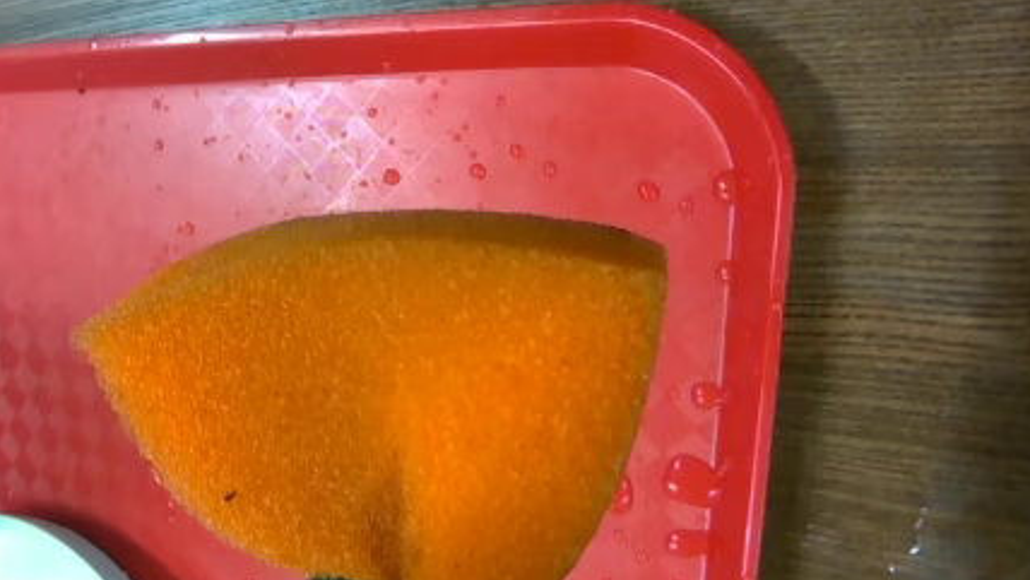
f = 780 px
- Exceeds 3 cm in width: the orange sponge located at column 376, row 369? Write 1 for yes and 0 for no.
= 1
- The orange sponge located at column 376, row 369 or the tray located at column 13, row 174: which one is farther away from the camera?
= tray
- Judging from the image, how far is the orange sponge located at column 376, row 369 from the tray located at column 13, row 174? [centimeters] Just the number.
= 29
